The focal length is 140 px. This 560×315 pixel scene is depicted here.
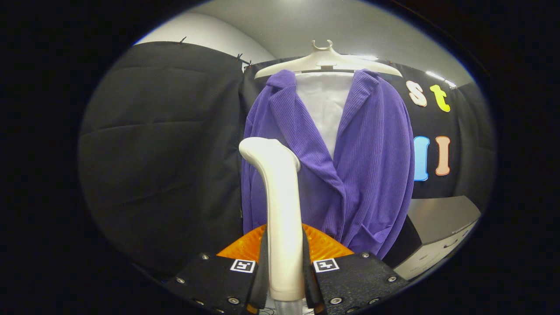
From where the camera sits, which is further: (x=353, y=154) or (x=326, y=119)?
(x=326, y=119)

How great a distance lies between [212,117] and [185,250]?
0.919 m

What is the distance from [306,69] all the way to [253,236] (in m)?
0.368

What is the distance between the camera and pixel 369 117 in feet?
0.657

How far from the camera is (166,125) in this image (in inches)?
18.76

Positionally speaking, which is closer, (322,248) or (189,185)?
(322,248)

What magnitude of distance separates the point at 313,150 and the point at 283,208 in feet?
0.449

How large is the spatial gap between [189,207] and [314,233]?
0.744m

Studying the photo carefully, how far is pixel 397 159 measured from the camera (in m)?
0.197

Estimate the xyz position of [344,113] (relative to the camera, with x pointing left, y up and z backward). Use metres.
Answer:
(-0.102, 0.097, -0.214)

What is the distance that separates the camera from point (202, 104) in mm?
649

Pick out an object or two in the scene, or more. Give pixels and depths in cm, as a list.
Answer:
- garment steamer [280, 210]: 11.5 cm
- smooth white garment [326, 105]: 24.6 cm

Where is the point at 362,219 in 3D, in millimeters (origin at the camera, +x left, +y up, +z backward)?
(-132, -111, -201)

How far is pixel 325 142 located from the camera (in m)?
0.246

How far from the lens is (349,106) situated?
8.13 inches

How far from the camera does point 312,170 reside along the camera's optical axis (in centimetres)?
22.5

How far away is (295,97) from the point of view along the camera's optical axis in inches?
9.57

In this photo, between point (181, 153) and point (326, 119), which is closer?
point (326, 119)
